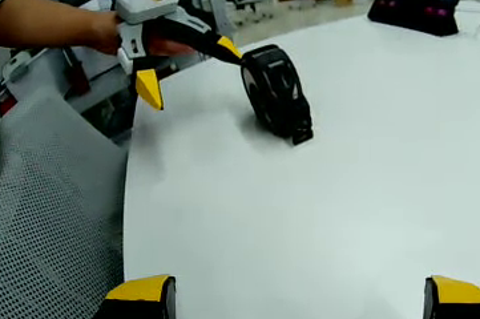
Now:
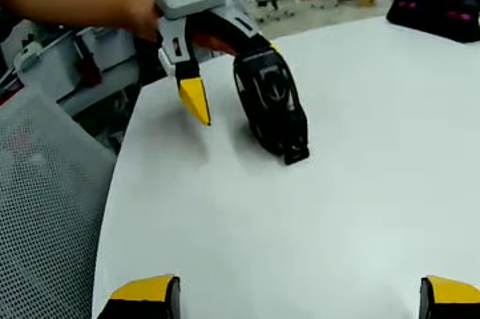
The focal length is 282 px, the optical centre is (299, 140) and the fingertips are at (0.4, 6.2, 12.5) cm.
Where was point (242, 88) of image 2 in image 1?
[252, 81]
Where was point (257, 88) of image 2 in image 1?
[267, 80]
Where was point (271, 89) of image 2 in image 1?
[280, 80]
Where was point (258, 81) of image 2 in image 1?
[268, 74]
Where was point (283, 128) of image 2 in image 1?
[289, 114]
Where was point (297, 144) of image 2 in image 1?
[303, 127]
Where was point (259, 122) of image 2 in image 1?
[269, 110]
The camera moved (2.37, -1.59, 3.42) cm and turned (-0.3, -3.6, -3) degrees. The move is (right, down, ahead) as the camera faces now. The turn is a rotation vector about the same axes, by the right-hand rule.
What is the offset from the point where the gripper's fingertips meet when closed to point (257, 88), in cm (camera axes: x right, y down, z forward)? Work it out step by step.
In image 1: (267, 80)
Lens distortion: small
Without the rotation = (267, 80) rotated by (0.3, 3.6, 3) degrees = (288, 78)
Disparity in x = 288 - 257 = 31 px
Pixels from centre = 288 - 299 = -11 px
Depth = (focal length * move right - pixels from centre * move ahead) / disparity = (282 * 2.37 - (-11) * 3.42) / 31 = (668.34 - (-37.62)) / 31 = 705.96 / 31 = 22.8 cm
Right of the camera = (x - centre x) * depth / focal length = (257 - 299) * 22.8 / 282 = -3.4 cm
Down from the camera = (y - centre y) * depth / focal length = (88 - 140) * 22.8 / 282 = -4.2 cm
From the fingertips = (right, down, depth) - fingertips = (-3.4, -4.2, 22.8) - (0.4, 6.2, 12.5) = (-3.8, -10.4, 10.3) cm
Would closing now pinch that exact spot? no
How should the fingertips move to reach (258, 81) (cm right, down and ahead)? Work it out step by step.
In image 1: (268, 74)
Lens distortion: small
Without the rotation = (268, 74) rotated by (0.3, 3.6, 3) degrees = (289, 72)
Disparity in x = 289 - 258 = 31 px
Pixels from centre = 289 - 299 = -10 px
Depth = (focal length * move right - pixels from centre * move ahead) / disparity = (282 * 2.37 - (-10) * 3.42) / 31 = (668.34 - (-34.2)) / 31 = 702.54 / 31 = 22.7 cm
Right of the camera = (x - centre x) * depth / focal length = (258 - 299) * 22.7 / 282 = -3.3 cm
Down from the camera = (y - centre y) * depth / focal length = (81 - 140) * 22.7 / 282 = -4.7 cm
From the fingertips = (right, down, depth) - fingertips = (-3.3, -4.7, 22.7) - (0.4, 6.2, 12.5) = (-3.7, -10.9, 10.2) cm
Would closing now pinch that exact spot? no
